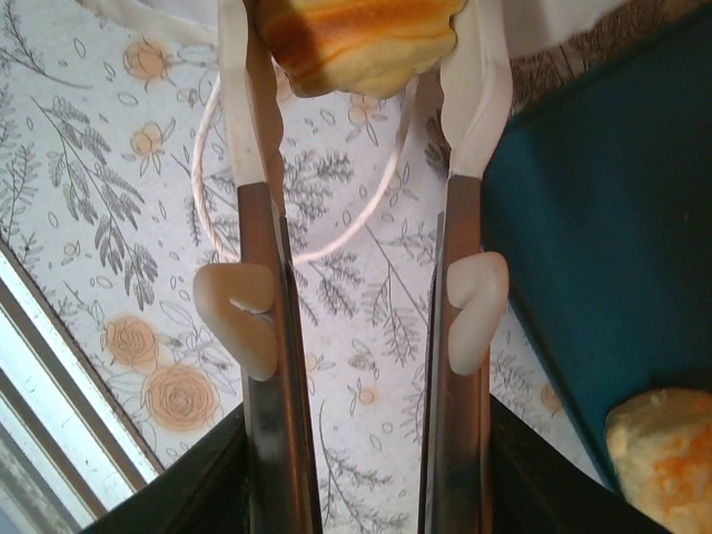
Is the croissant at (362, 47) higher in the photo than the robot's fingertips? Yes.
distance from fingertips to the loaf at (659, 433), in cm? About 17.6 cm.
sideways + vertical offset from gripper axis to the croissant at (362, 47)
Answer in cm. Left by 0.1 cm, up by 7.3 cm.
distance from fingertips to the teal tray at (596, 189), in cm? About 17.9 cm.
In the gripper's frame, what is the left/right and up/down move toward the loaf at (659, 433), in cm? Right by 13.7 cm, down by 8.4 cm.
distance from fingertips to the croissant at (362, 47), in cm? About 8.8 cm.
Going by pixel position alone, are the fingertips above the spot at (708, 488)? Yes.
